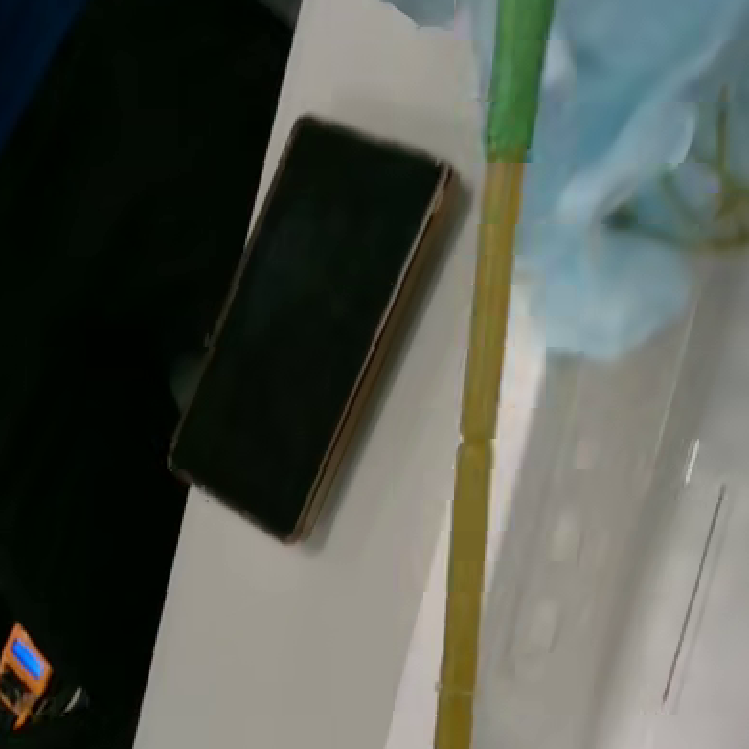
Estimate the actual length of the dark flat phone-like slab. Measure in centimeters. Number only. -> 16.2
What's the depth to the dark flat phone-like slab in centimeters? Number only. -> 30.7
